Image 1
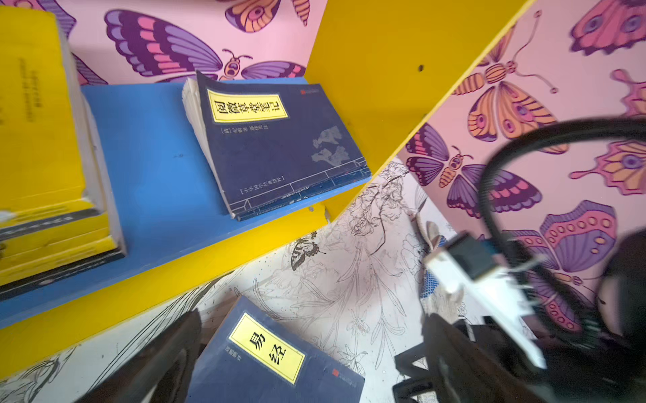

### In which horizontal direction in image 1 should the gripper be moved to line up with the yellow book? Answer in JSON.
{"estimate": "left"}

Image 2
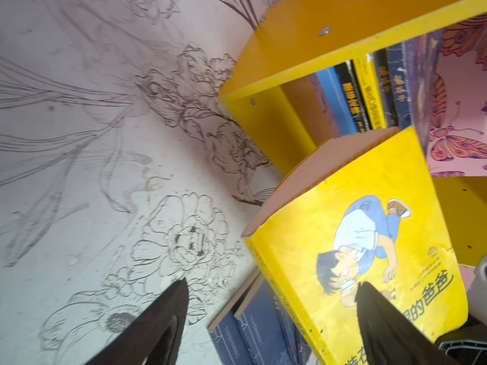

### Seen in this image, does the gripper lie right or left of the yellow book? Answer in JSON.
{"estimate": "left"}

